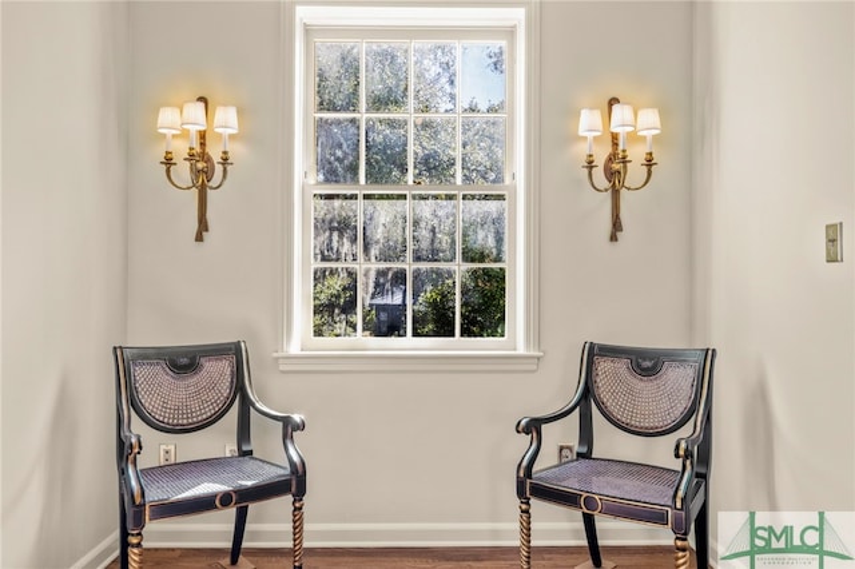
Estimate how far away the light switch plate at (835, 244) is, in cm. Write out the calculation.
Opposite edges: (833, 222), (834, 263)
Real size ≈ 12.1 cm
Apparent size = √((834 - 833)² + (263 - 222)²) = 41 px
Focal length ≈ 620 px
Depth = focal length · real size / apparent size = 620 · 12.1 / 41 = 183.0 cm
